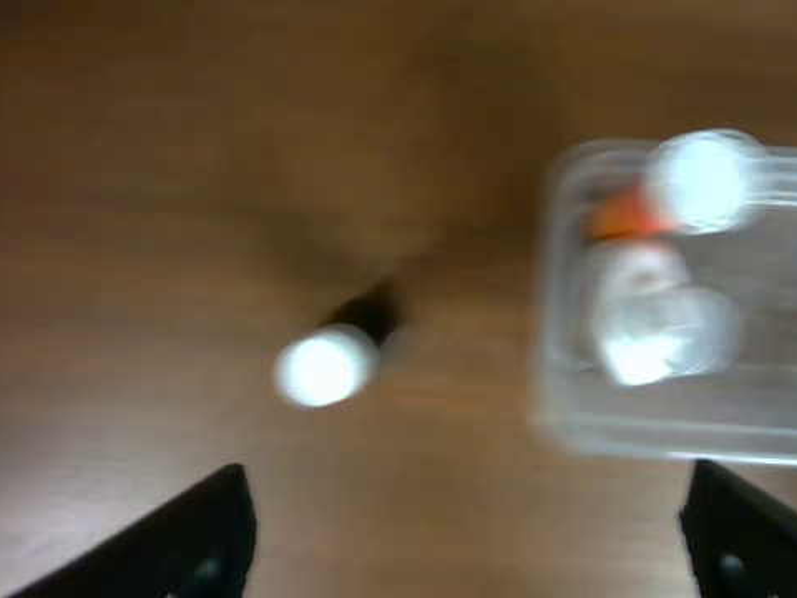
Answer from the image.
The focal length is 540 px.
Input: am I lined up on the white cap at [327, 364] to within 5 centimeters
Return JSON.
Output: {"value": false}
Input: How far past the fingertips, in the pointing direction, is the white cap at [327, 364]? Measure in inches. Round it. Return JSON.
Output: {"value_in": 4}
